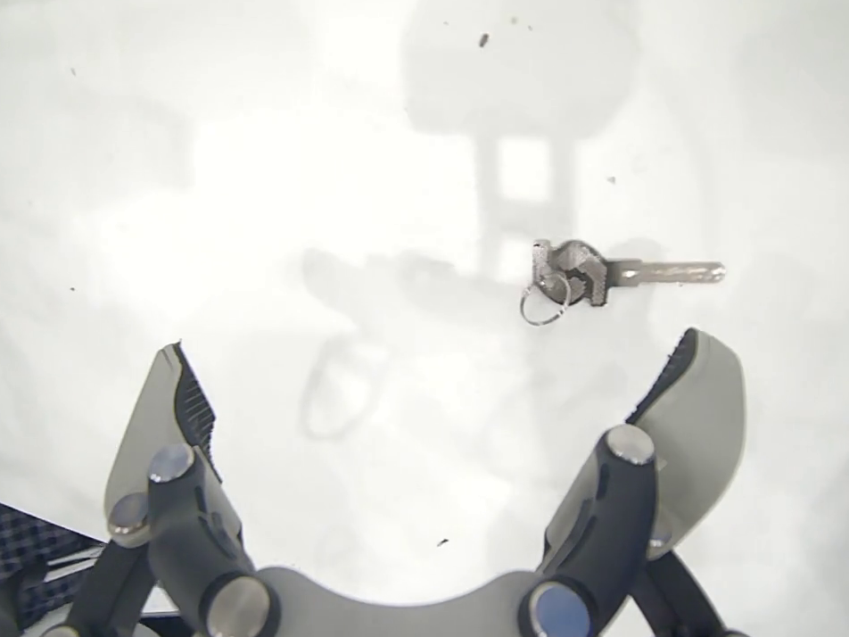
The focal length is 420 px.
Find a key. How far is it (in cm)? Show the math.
Pixel: (569, 270)
Opposite edges: (533, 272), (723, 276)
Span in the image = sqrt((723 - 533)^2 + (276 - 272)^2) = 190 px
Actual span ≈ 7.1 cm
Depth = focal length * actual span / span in the image = 420 * 7.1 / 190 = 15.7 cm
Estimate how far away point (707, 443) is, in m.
0.08
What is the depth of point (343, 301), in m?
0.20
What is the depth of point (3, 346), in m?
0.27
